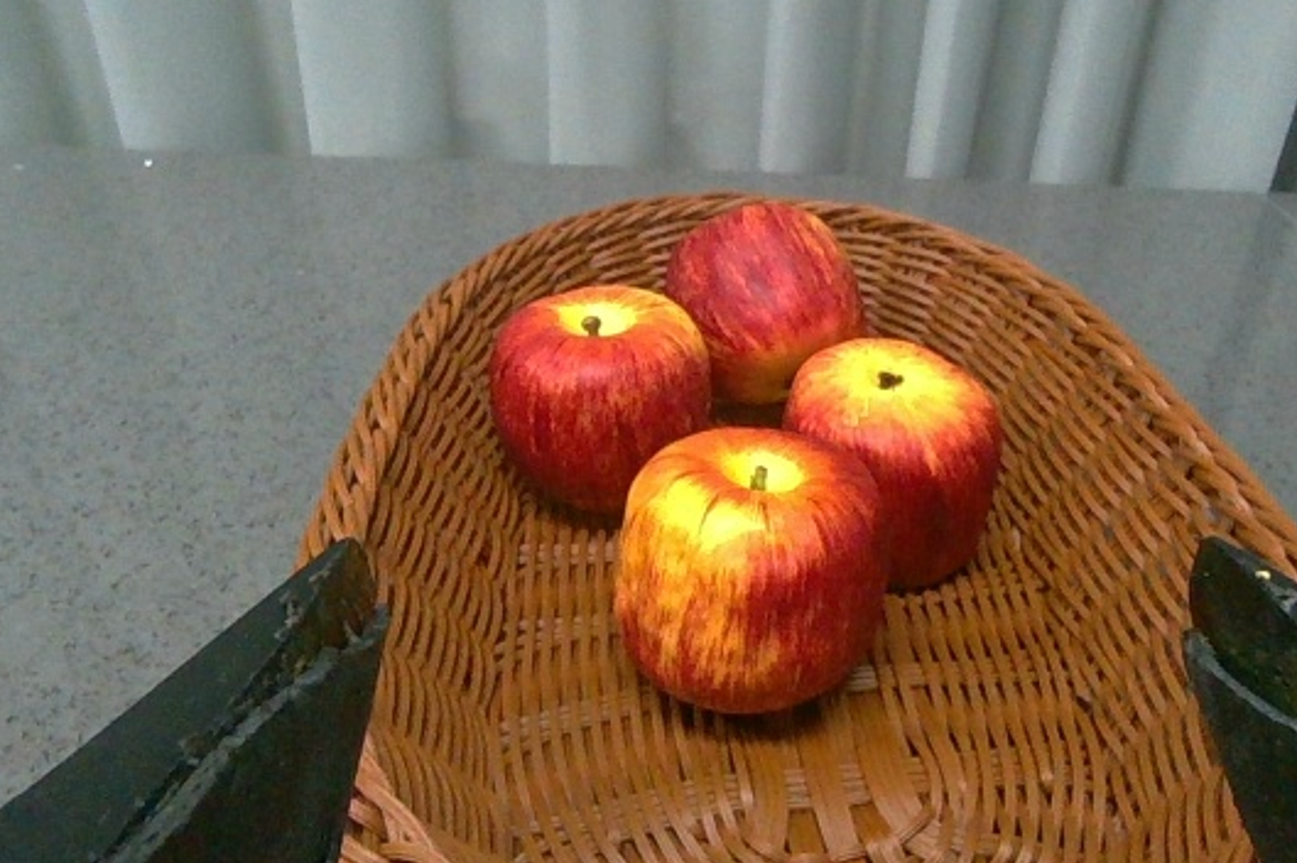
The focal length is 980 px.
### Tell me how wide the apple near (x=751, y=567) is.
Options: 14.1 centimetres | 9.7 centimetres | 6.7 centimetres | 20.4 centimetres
6.7 centimetres

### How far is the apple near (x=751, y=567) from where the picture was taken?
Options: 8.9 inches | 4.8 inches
8.9 inches

